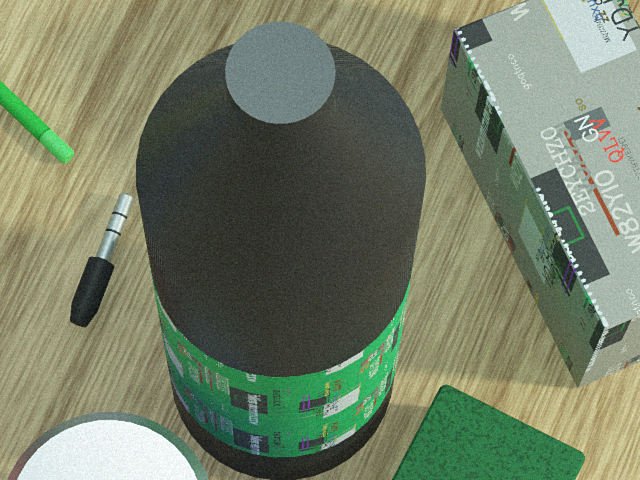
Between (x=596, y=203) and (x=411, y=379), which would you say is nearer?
(x=596, y=203)

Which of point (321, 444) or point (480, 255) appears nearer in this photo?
point (321, 444)

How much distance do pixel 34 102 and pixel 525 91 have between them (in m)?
0.211

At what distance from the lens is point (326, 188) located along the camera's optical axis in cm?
69.1

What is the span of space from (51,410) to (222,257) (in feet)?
0.846

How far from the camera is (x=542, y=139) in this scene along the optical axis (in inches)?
35.32

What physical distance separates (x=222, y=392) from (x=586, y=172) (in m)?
0.165

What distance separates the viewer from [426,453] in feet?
2.976

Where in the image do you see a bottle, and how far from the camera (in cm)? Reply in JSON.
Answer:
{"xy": [281, 247], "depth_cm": 70.2}

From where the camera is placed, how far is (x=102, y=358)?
955mm

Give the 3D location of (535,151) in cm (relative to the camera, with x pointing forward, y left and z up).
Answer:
(89.6, -8.0, 3.3)

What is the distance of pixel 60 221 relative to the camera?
973 mm

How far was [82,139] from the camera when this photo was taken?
38.73 inches

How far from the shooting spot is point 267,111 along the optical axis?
0.655 metres

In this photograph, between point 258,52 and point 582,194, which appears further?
point 582,194

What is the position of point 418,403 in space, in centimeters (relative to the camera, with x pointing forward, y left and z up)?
(95.1, -3.9, -6.4)

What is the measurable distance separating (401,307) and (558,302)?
13.5cm

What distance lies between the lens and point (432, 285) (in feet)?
3.170
